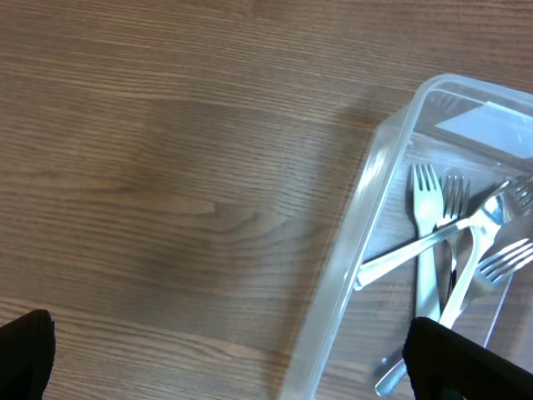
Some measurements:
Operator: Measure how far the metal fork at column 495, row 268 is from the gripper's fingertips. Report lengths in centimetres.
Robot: 33.2 cm
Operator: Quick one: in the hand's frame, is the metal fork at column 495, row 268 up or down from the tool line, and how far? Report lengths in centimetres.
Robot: 12.5 cm down
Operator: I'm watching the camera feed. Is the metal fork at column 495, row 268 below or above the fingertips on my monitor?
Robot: above
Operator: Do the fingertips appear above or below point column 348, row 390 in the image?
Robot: above
